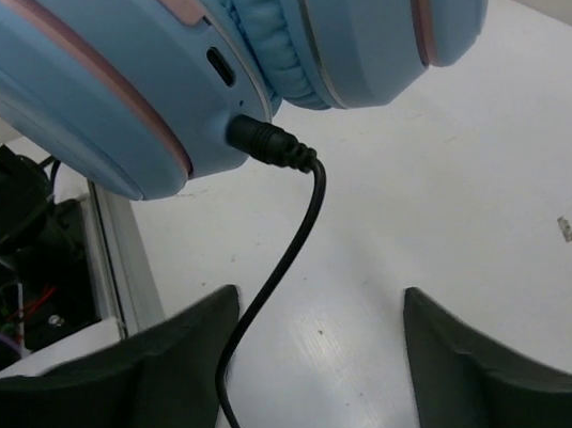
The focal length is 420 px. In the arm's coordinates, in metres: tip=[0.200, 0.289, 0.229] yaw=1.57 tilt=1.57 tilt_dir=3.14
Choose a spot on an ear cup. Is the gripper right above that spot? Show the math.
Ear cup: at (258, 5)
Where the gripper would land: (319, 296)
Error right in the picture ≈ 0.002 m
Error up in the picture ≈ 0.014 m
Picture right, in the arm's axes = (cos(yaw), sin(yaw)) = (cos(1.57), sin(1.57)) = (0.001, 1.000)
Picture up, in the arm's axes = (-sin(yaw), cos(yaw)) = (-1.000, 0.001)
Move = error right · picture right + error up · picture up = 0.002 · (0.001, 1.000) + 0.014 · (-1.000, 0.001) = (-0.014, 0.002) m
New position = tip + move = (0.200, 0.289) + (-0.014, 0.002) = (0.186, 0.291) m
Distance to move = √((-0.014)² + 0.002²) = 0.014 m
Lined up (within 0.02 m)? 0.014 < 0.02, so yes
